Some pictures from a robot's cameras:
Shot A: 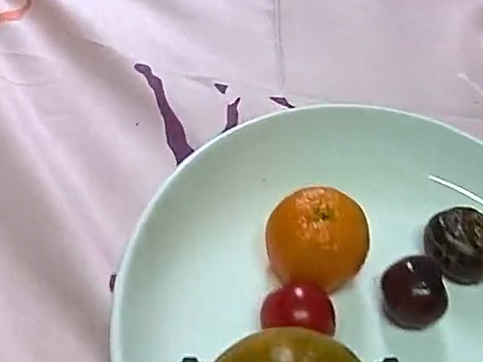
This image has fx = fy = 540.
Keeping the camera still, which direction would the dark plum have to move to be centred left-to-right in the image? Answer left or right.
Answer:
Left
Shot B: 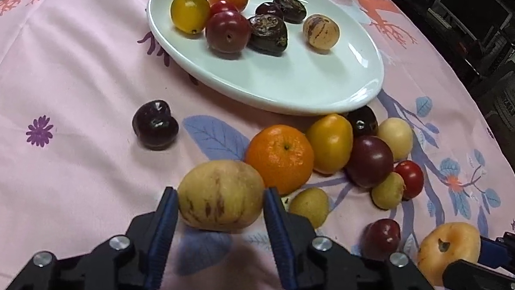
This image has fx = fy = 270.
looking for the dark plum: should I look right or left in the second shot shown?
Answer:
Left
